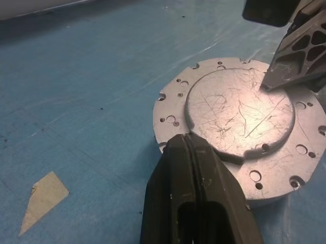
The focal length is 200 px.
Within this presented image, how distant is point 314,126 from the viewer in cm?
10.2

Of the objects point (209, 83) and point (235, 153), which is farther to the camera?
point (209, 83)

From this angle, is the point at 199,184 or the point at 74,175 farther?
the point at 74,175

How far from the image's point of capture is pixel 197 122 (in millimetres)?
108

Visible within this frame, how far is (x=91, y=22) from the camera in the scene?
0.368 m

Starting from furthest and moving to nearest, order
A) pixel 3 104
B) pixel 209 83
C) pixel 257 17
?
1. pixel 3 104
2. pixel 257 17
3. pixel 209 83

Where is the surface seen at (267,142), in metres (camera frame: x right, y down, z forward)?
(0.051, 0.009, 0.096)

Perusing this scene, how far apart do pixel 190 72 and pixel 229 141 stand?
0.199 feet

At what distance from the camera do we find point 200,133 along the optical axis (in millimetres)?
104

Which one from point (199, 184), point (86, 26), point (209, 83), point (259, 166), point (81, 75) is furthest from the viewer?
point (86, 26)

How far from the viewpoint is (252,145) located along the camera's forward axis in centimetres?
9.6

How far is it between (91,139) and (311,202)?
5.91 inches

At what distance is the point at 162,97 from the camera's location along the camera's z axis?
5.13 inches

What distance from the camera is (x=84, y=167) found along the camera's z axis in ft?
0.445

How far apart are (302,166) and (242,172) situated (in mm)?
28

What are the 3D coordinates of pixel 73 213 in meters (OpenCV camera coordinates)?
(-0.051, 0.051, 0.113)

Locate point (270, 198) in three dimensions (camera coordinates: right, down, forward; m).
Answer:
(0.048, 0.033, 0.087)

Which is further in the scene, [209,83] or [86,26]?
[86,26]

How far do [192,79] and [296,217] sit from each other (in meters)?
0.101

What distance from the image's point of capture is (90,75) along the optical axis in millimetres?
226

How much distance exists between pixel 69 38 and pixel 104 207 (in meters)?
0.293

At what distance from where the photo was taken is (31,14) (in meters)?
0.416
